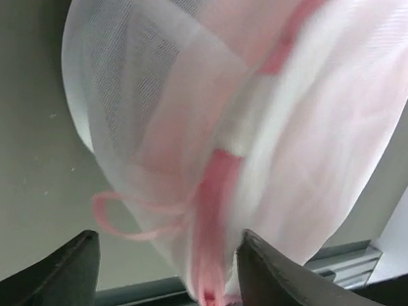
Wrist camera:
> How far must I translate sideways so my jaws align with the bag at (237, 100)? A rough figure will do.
1 inch to the right.
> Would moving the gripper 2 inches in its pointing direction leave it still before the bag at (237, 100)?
No.
